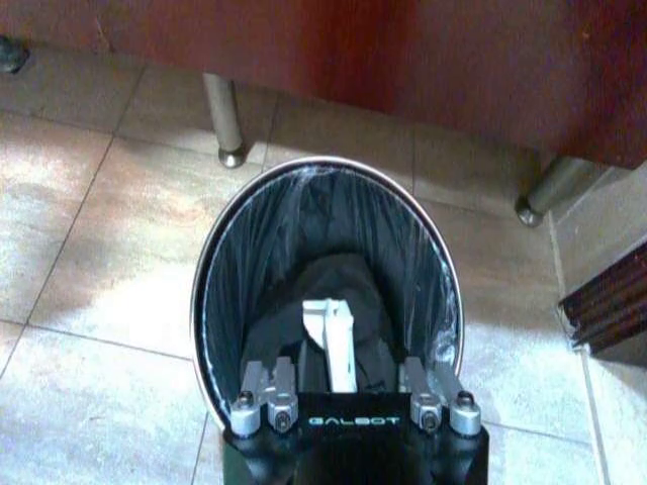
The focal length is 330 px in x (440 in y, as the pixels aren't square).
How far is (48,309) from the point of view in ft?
1.717

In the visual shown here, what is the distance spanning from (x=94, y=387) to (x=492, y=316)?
651 mm

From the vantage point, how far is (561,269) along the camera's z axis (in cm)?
61.6

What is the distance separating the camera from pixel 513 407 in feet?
1.727

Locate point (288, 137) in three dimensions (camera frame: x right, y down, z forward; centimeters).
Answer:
(-7.7, -17.6, 68.7)

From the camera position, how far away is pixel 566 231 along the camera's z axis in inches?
24.19

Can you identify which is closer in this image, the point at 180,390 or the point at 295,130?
the point at 180,390

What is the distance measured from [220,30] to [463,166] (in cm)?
51.8

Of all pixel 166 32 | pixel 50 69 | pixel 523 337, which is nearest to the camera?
pixel 166 32

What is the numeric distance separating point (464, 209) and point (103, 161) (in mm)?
713

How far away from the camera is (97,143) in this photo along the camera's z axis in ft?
2.119

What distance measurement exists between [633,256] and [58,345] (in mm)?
857

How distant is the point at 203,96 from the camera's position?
2.328 ft

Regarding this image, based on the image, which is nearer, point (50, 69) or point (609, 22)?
point (609, 22)

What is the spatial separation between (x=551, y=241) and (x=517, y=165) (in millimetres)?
145

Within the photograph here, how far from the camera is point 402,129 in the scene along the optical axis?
72.2 centimetres

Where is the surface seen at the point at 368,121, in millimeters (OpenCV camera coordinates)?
(94, -211, 720)

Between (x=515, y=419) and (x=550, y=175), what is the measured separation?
0.330 m

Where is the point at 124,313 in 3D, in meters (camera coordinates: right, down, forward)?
(-0.325, 0.077, 0.532)

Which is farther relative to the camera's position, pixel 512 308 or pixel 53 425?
pixel 512 308

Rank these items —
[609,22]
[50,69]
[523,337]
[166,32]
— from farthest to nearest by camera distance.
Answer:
[50,69]
[523,337]
[166,32]
[609,22]

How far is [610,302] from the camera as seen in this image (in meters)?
0.496

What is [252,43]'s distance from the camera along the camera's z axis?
0.427 meters
